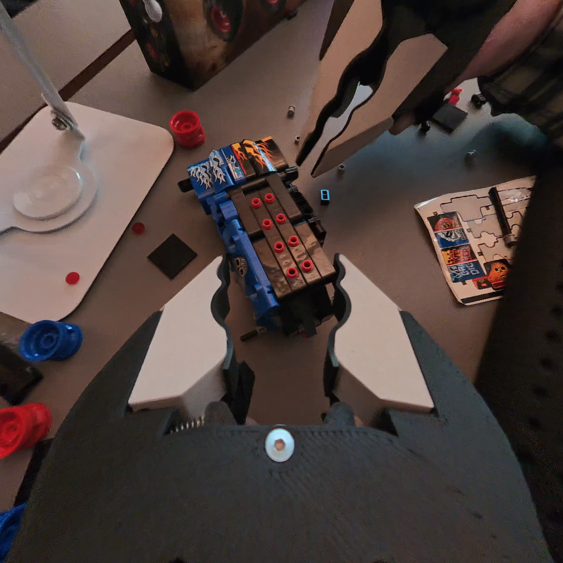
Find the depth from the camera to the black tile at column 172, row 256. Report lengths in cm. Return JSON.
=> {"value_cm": 21.6}
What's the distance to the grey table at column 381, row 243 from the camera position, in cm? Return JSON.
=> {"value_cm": 22.1}
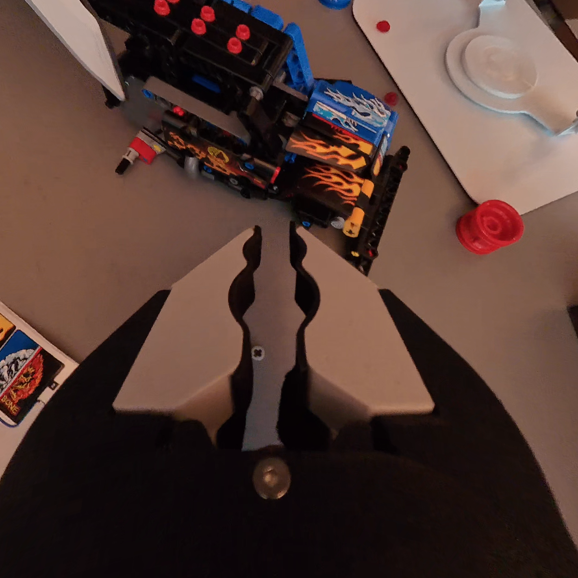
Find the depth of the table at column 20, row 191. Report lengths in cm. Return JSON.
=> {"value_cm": 17.6}
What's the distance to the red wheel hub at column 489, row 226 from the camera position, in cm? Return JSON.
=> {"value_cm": 20.5}
